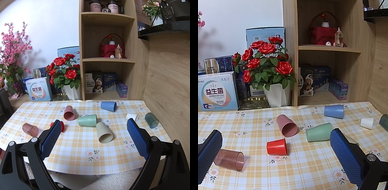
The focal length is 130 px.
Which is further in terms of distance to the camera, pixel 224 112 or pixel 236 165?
pixel 224 112

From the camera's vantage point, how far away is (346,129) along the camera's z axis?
0.611 metres

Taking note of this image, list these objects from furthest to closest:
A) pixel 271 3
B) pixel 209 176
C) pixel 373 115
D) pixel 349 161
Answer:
pixel 271 3 → pixel 373 115 → pixel 209 176 → pixel 349 161

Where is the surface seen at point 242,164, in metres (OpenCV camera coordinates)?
(-0.167, 0.241, 0.393)

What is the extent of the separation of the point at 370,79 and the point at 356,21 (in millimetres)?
393

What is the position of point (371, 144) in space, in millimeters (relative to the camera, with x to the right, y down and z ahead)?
(364, 221, 500)

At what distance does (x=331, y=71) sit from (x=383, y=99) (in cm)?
53.3

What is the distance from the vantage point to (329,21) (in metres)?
0.922

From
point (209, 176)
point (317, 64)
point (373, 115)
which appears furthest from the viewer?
point (317, 64)

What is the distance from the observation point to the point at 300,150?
49.0 cm

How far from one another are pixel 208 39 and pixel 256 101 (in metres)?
0.643

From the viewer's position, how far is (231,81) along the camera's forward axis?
2.410 ft

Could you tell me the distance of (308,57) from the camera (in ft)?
3.407

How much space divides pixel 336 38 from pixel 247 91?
0.726m

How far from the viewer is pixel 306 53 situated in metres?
1.021

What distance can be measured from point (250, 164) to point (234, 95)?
0.490m

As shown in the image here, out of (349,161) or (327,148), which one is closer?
(349,161)

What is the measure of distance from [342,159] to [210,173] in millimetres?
462

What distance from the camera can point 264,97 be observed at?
96.4 centimetres

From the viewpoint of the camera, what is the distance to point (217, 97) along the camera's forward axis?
2.476 feet

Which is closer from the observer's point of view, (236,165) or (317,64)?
(236,165)

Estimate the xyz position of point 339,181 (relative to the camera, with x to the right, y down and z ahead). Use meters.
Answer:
(0.161, 0.280, 0.355)

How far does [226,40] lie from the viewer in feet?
2.888
